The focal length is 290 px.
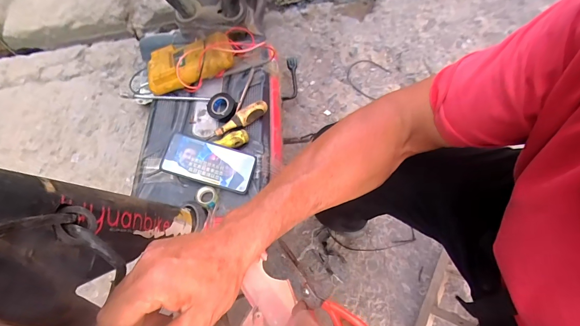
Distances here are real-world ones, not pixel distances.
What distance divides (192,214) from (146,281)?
0.260m

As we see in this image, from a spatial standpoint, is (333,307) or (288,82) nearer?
(333,307)

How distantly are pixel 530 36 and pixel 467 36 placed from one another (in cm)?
108.9

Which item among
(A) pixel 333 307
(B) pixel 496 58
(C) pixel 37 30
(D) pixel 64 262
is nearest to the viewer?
(D) pixel 64 262

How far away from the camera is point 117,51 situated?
1225 millimetres

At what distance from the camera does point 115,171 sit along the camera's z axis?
3.293 ft

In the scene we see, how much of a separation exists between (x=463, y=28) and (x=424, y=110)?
108.6 centimetres

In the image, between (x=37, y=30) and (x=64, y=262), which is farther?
(x=37, y=30)

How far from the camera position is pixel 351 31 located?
1.192 meters

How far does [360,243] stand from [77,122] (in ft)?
3.551

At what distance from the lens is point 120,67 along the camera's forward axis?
1.195m

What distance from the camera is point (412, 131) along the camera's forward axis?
0.327 meters

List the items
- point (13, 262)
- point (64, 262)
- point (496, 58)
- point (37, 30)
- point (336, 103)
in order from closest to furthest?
point (13, 262) < point (64, 262) < point (496, 58) < point (336, 103) < point (37, 30)

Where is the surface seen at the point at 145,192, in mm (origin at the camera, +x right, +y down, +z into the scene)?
(-269, 55, 546)

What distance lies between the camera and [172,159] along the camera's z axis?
0.532m

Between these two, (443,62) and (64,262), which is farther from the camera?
(443,62)

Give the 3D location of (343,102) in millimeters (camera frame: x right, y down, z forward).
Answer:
(193, -217, 1046)

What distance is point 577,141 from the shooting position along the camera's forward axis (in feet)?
0.717

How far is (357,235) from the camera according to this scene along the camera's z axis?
844 millimetres

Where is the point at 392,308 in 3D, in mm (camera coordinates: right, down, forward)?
(272, 385, 773)

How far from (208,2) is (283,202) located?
636mm

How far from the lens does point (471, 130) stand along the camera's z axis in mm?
280

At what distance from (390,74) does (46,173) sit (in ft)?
4.216
